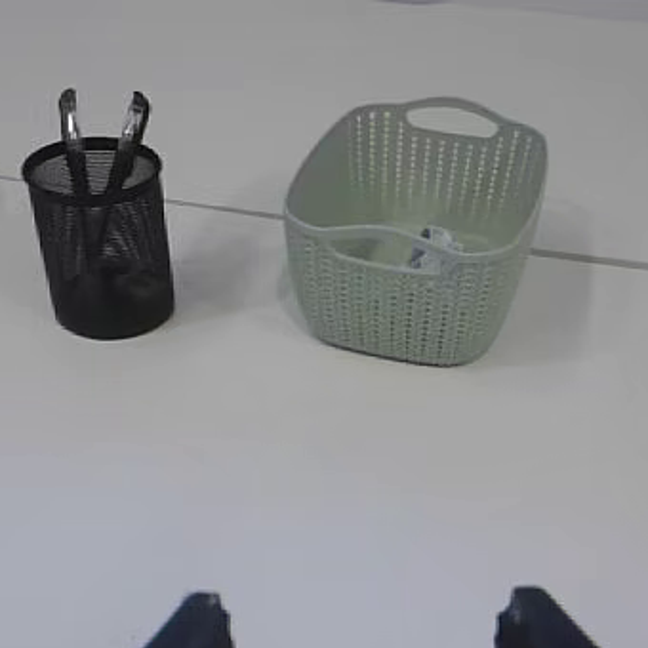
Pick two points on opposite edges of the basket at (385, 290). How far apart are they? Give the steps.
Physical size: about 15.9 cm
Edges: (289, 197), (526, 252)
Size in pixels = sqrt((526 - 289)^2 + (252 - 197)^2) = 243 px
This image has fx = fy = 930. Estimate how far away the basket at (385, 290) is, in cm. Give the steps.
Distance from the camera = focal length * physical size / size in pixels = 930 * 15.9 / 243 = 60.9 cm
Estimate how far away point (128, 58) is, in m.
0.984
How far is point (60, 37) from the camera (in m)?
1.018
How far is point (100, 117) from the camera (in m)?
0.869
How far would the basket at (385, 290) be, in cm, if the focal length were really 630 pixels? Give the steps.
Distance from the camera = focal length * physical size / size in pixels = 630 * 15.9 / 243 = 41.2 cm
